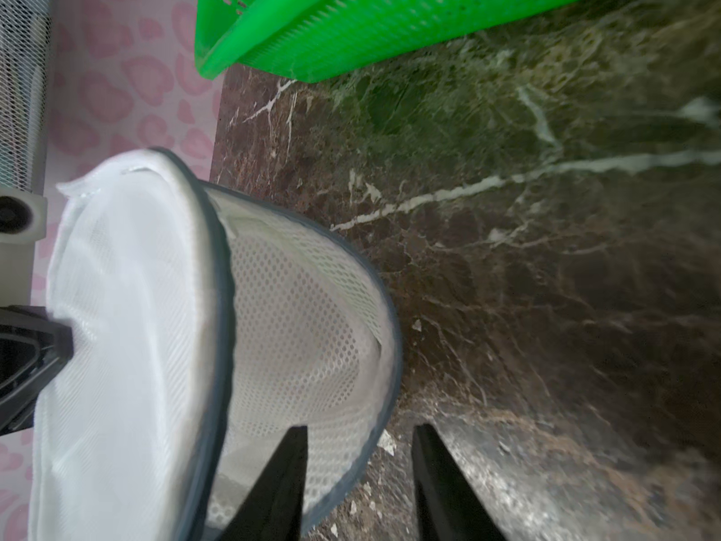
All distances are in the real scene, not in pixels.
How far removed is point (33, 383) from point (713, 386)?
10.99 inches

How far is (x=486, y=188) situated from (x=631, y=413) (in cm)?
10.0

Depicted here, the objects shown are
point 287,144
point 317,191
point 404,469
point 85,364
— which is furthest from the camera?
point 287,144

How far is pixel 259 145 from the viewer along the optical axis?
0.393 metres

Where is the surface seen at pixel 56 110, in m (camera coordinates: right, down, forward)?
(-0.482, -0.236, 0.469)

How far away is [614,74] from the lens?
11.7cm

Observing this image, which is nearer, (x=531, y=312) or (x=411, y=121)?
(x=531, y=312)

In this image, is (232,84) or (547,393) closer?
(547,393)

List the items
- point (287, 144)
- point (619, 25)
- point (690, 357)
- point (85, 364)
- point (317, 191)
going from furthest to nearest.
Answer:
point (287, 144) > point (317, 191) > point (85, 364) > point (619, 25) > point (690, 357)

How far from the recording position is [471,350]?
5.91 inches

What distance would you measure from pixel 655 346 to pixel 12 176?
2.045 feet

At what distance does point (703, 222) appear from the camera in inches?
3.81

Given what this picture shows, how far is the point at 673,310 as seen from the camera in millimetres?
100

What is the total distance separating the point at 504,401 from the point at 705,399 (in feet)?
0.201

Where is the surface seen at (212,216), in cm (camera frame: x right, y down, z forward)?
(-3.9, -1.3, 8.0)

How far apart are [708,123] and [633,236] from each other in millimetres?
36

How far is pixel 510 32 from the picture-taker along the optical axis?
0.491 feet

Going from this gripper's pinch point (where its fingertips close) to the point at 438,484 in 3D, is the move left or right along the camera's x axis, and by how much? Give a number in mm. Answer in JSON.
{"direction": "right", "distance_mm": 19}

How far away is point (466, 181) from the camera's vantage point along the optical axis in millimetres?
161

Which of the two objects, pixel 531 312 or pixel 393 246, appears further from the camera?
pixel 393 246

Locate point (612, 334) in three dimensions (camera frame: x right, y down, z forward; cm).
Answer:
(9.1, 2.1, 11.1)

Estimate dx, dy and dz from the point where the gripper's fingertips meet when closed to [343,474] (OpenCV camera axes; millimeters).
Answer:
(-5, 21, 20)

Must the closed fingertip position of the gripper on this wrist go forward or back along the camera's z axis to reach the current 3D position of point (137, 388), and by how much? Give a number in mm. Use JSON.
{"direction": "forward", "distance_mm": 18}

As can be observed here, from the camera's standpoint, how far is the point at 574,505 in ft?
0.376

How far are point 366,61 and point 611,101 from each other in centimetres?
14.8

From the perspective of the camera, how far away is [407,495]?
0.171m

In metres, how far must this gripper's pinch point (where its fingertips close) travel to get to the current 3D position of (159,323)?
0.077
